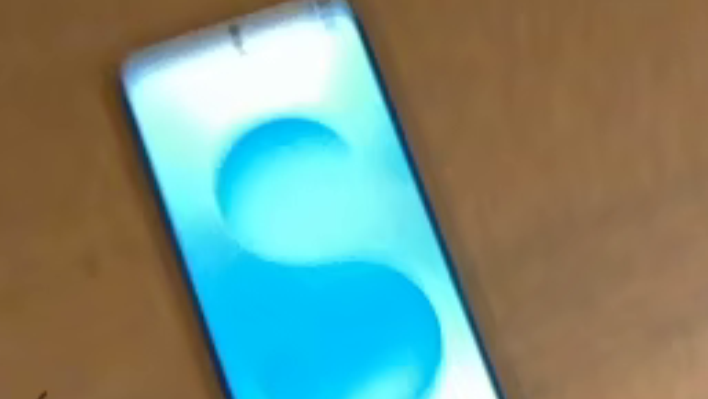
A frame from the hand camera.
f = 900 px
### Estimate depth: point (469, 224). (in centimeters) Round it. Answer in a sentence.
Judging by eye, point (469, 224) is 29 cm from the camera.

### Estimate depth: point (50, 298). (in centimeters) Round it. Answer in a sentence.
Judging by eye, point (50, 298) is 29 cm from the camera.

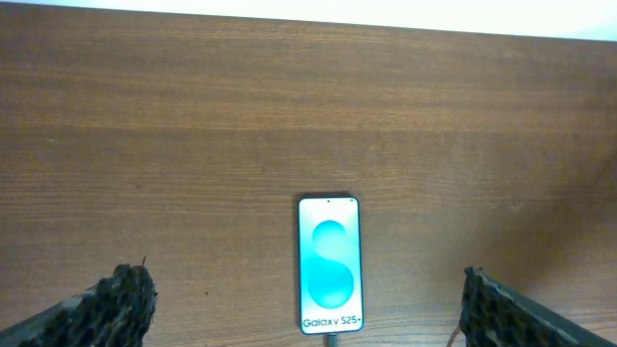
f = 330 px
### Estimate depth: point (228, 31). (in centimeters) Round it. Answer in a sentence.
Judging by eye, point (228, 31) is 42 cm from the camera.

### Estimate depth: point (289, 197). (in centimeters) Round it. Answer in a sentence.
Judging by eye, point (289, 197) is 40 cm from the camera.

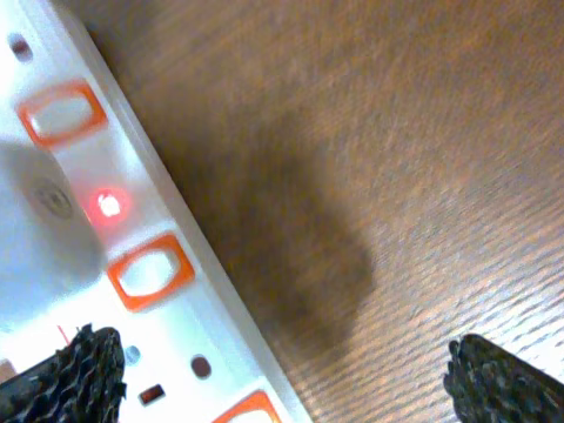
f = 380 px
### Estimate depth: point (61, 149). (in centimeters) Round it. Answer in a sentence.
Judging by eye, point (61, 149) is 11 cm from the camera.

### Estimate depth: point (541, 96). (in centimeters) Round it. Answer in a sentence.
Judging by eye, point (541, 96) is 12 cm from the camera.

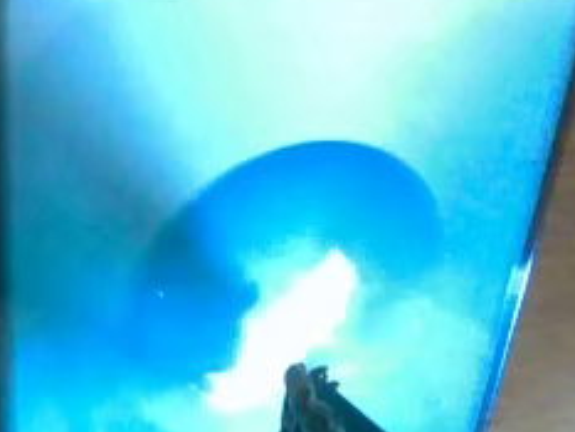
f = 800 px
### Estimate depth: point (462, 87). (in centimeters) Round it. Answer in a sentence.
Judging by eye, point (462, 87) is 10 cm from the camera.

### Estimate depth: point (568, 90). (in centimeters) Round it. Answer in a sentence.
Judging by eye, point (568, 90) is 11 cm from the camera.

